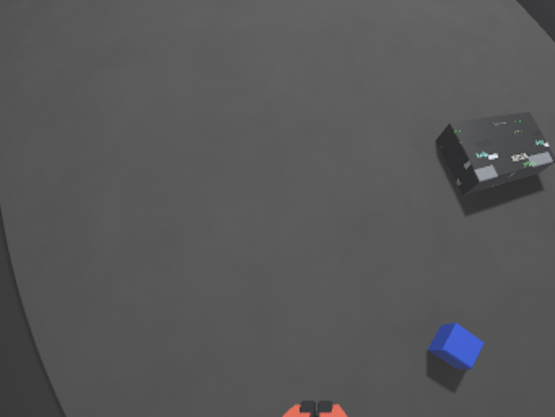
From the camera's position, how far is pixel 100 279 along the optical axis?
291 mm

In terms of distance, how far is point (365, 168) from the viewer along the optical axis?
333 millimetres

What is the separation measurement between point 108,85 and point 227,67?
0.135 meters

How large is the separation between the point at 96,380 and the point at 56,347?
5.1 centimetres

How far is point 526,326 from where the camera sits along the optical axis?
0.278 meters

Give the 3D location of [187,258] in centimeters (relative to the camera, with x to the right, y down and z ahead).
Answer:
(-7.6, 4.0, 29.9)

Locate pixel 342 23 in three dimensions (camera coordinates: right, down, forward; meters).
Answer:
(0.071, -0.232, 0.409)

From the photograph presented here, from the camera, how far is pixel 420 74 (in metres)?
0.383

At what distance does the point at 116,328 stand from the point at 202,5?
386mm

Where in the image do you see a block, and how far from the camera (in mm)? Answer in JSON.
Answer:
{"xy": [456, 346], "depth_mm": 244}

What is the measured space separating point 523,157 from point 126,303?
40.0 centimetres

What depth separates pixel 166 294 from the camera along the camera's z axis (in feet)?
0.943

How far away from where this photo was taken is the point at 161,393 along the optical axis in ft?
0.845

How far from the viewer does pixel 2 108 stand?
36.6 centimetres

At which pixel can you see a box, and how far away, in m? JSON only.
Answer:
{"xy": [493, 150], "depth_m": 0.307}

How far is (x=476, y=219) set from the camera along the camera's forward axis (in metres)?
0.318
